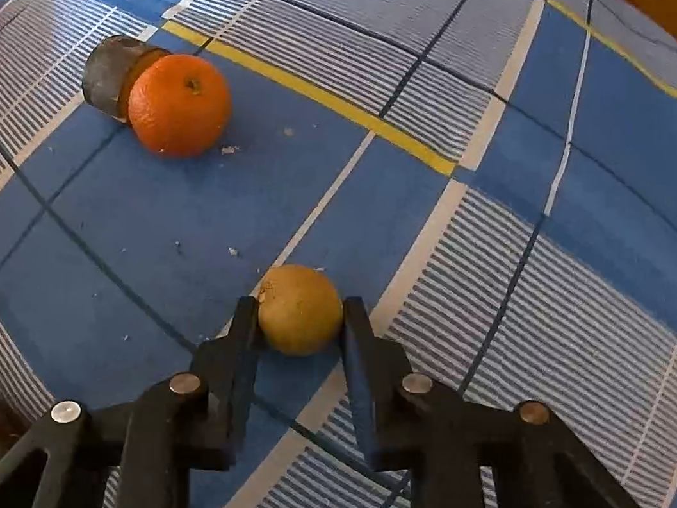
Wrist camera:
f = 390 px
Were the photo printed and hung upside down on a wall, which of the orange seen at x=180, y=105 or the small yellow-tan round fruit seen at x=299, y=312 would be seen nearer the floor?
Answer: The orange.
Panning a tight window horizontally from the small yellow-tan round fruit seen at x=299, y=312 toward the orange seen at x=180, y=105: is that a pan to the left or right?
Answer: Left.
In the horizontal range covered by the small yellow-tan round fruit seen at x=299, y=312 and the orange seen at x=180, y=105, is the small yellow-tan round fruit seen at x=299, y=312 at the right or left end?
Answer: Right.
